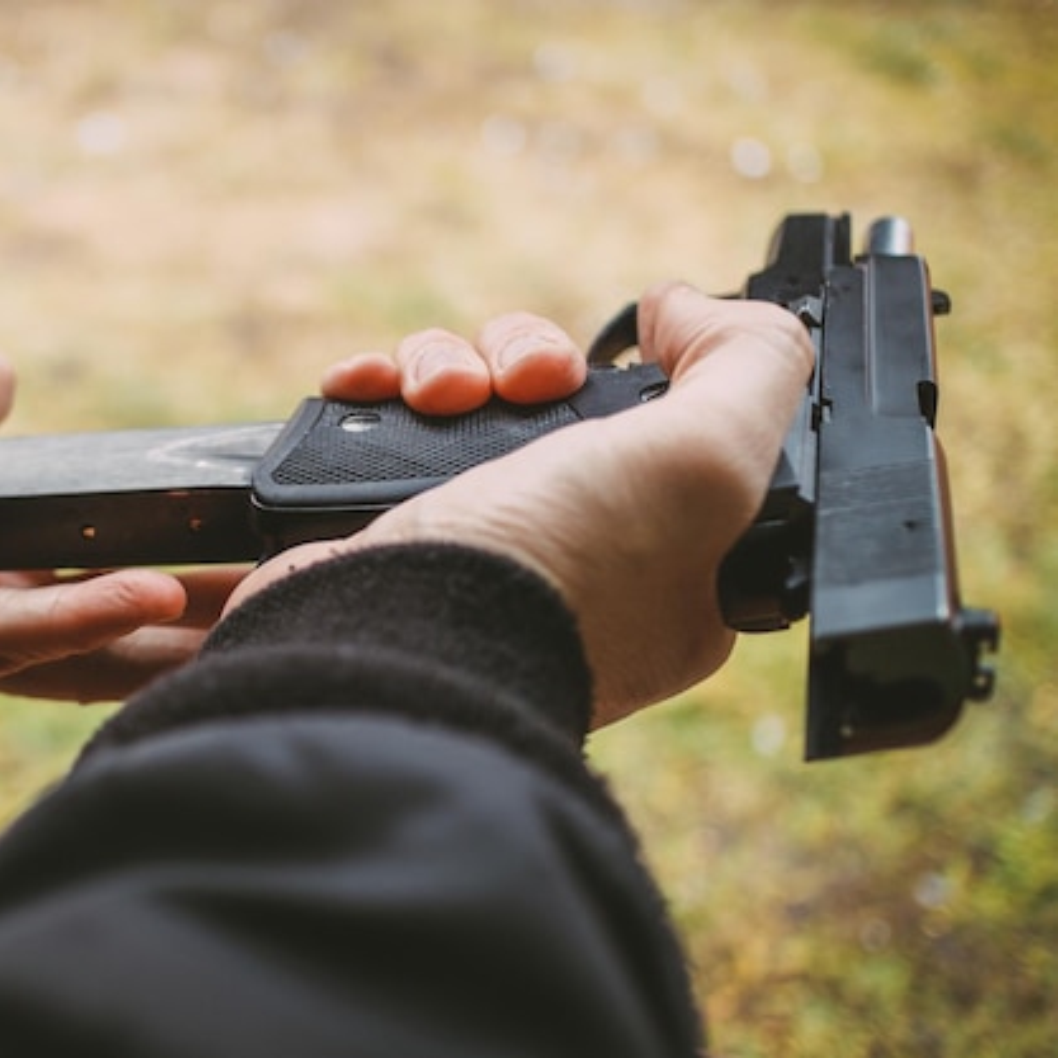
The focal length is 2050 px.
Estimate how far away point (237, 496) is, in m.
0.418
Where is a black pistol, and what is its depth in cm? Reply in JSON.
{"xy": [376, 457], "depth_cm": 40.6}
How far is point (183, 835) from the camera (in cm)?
29.9
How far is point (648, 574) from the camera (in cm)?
37.1
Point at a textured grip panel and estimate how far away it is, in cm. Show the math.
Location: (407, 442)
Edge pixels: (267, 470), (577, 419)
Apparent size = √((577 − 267)² + (470 − 419)²) = 314 px
Real size ≈ 6.2 cm
Distance from the camera = focal length × real size ÷ apparent size = 2050 × 6.2 ÷ 314 = 40.5 cm
